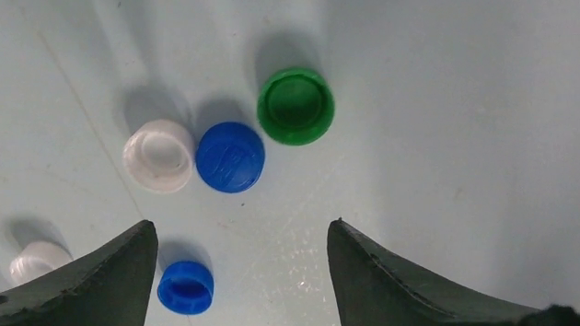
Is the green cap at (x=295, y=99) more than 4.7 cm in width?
nope
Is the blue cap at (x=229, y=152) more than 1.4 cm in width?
yep
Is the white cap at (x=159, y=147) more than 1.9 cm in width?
yep
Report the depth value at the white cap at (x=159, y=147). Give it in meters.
0.179 m
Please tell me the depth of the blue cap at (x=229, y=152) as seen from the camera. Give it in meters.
0.171 m
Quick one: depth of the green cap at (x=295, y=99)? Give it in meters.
0.162 m
